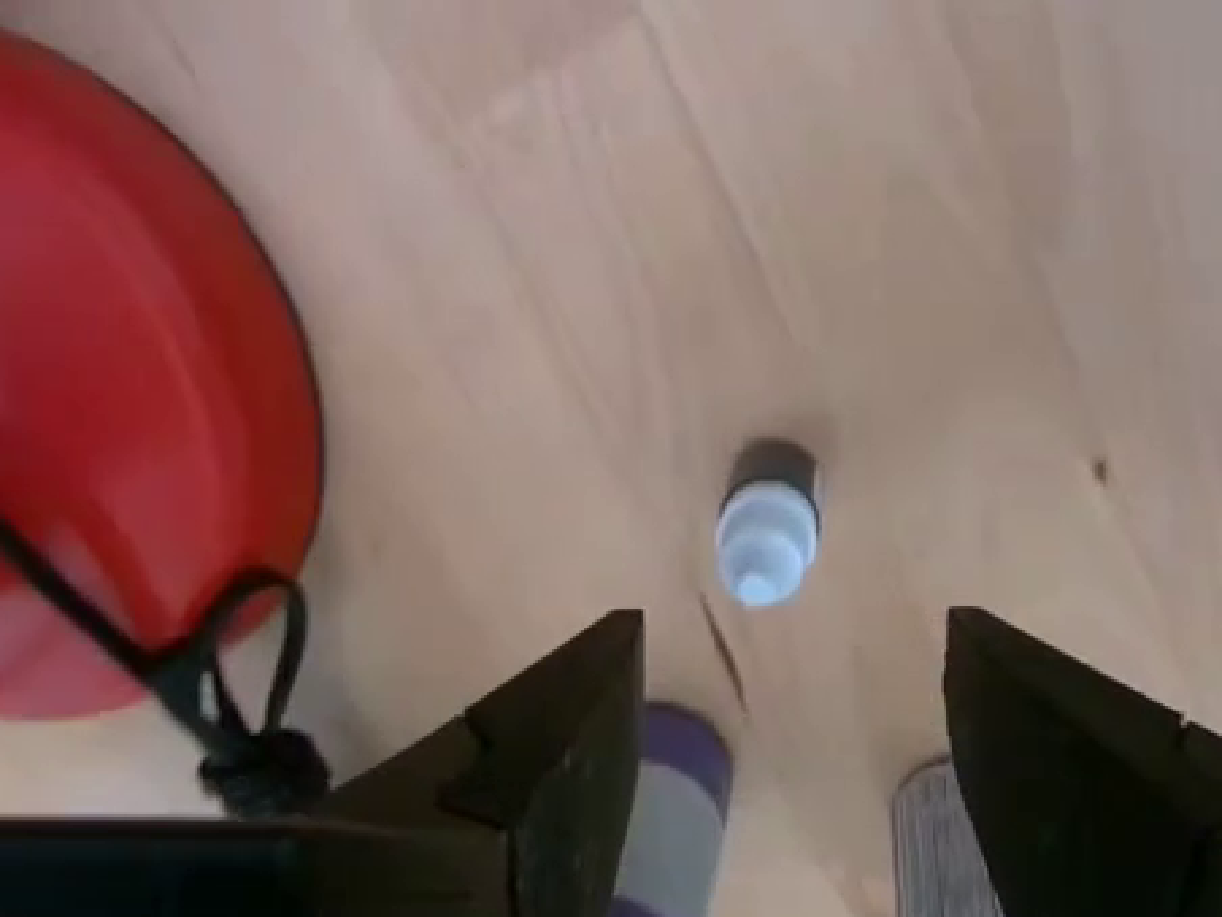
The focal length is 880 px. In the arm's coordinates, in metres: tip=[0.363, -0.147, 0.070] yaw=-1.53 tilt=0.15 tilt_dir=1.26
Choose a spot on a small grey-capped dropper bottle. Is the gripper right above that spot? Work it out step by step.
Small grey-capped dropper bottle: pixel (771, 518)
Spot straight below the gripper: (817, 534)
Error right in the picture ≈ -0.007 m
Error up in the picture ≈ 0.003 m
Picture right, in the arm's axes = (cos(yaw), sin(yaw)) = (cos(-1.53), sin(-1.53)) = (0.041, -0.999)
Picture up, in the arm's axes = (-sin(yaw), cos(yaw)) = (0.999, 0.041)
Move = error right · picture right + error up · picture up = -0.007 · (0.041, -0.999) + 0.003 · (0.999, 0.041) = (0.003, 0.007) m
Goal = tip + move = (0.363, -0.147) + (0.003, 0.007) = (0.366, -0.140) m
Length of the move = √(0.003² + 0.007²) = 0.008 m
Lined up (within 0.02 m)? 0.008 < 0.02, so yes
